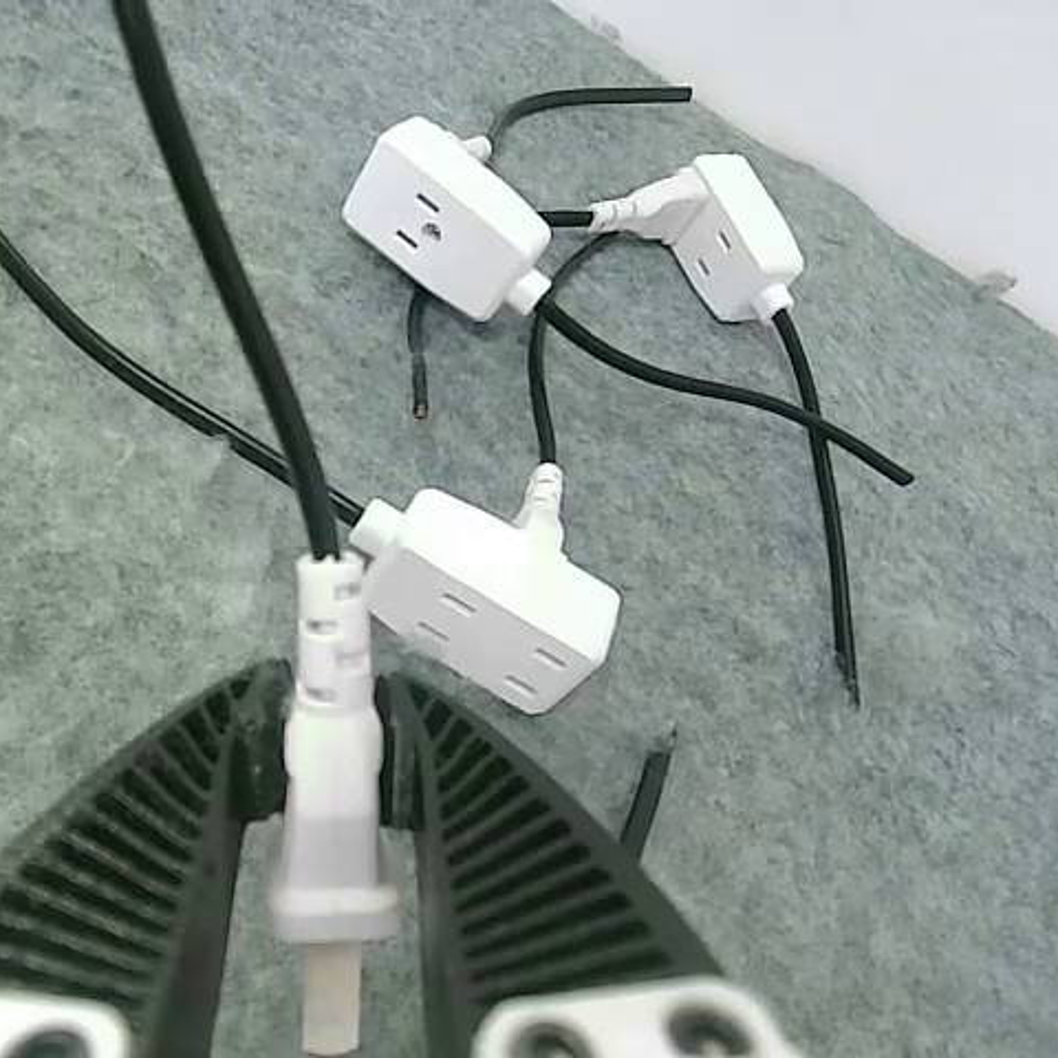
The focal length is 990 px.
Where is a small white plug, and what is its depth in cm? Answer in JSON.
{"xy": [728, 236], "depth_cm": 31.3}
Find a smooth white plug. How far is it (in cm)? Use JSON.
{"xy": [426, 203], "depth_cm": 25.5}
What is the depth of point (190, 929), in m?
0.088
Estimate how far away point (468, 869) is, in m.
0.096
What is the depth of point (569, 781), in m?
0.216
